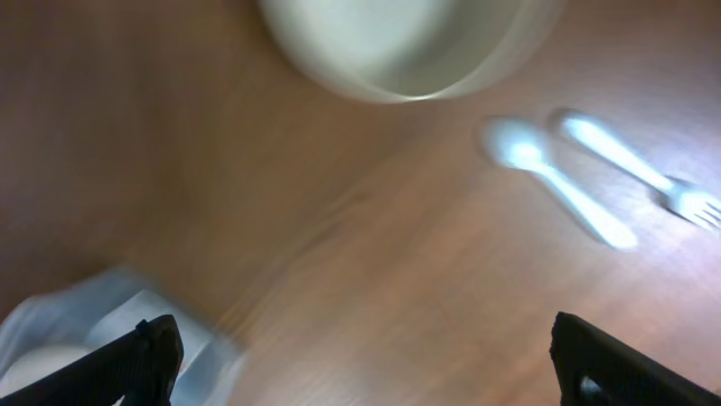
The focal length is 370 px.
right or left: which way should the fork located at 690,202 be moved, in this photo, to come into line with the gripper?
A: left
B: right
A

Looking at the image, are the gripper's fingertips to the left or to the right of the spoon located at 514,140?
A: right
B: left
B

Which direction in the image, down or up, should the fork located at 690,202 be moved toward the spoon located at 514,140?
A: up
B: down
A

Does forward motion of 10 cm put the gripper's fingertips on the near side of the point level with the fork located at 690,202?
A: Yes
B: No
A

